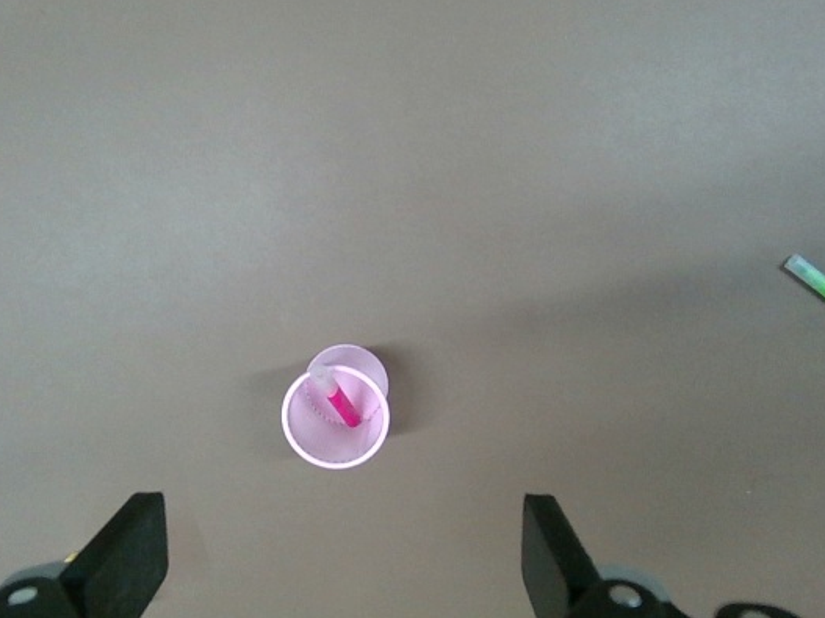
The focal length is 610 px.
### Is the pink cup seen at <293, 432> located on the left relative to the gripper in this image? Reply YES or NO.
YES

### Q: how far are the fingertips from the pink marker seen at <340, 395> in m?
0.367 m from the fingertips.

### Does the TCP fall short of the pink cup seen at <293, 432> after 0.8 m along its heading? Reply YES or NO.
NO

